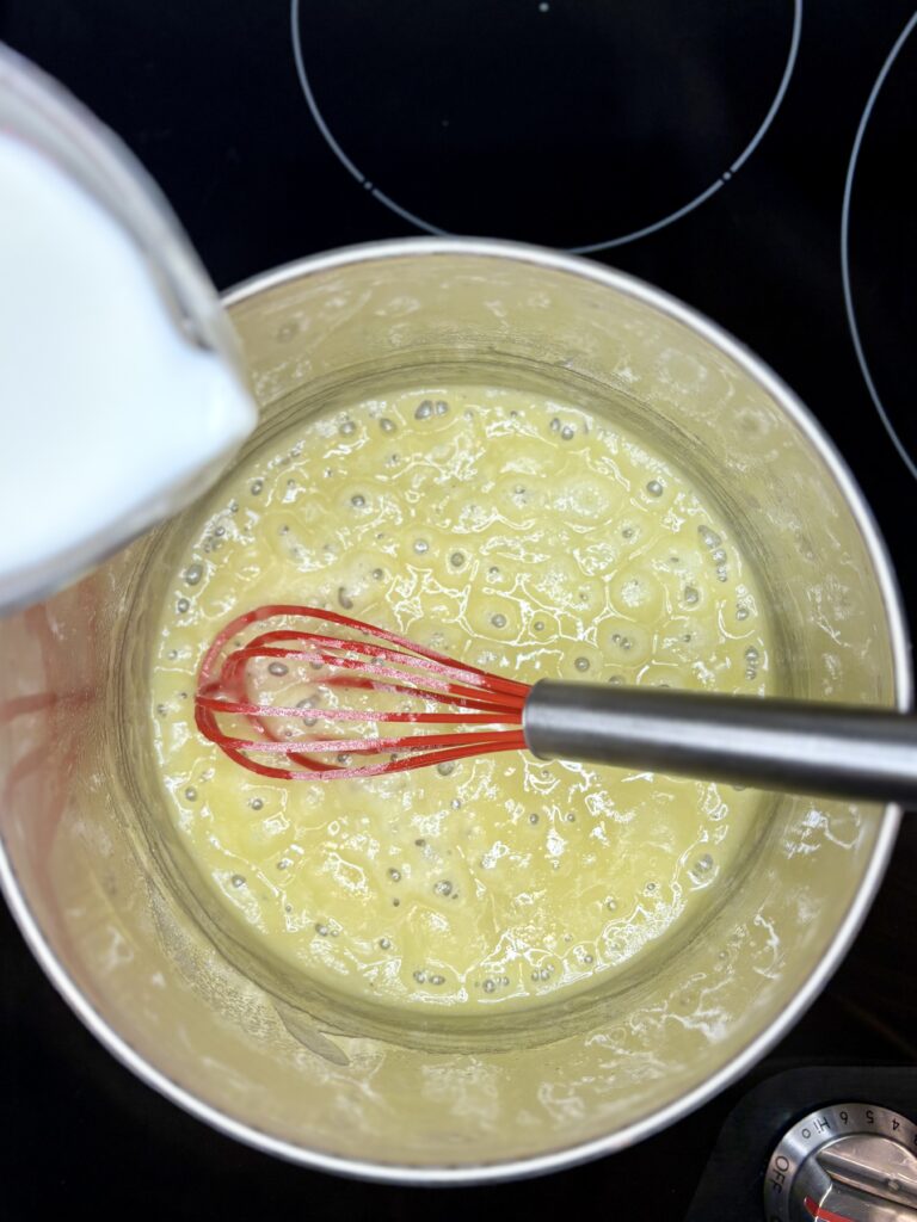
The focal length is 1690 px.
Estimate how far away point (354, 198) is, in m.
0.486
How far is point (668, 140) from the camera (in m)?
0.485
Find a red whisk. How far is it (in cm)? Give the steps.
Pixel: (346, 677)
Opposite edges: (199, 684), (519, 716)
Apparent span = sqrt((519 - 199)**2 + (716 - 684)**2) = 322 px
True span ~ 9.0 cm
Distance = focal length * true span / apparent span = 1690 * 9.0 / 322 = 47.2 cm
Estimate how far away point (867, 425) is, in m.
0.489
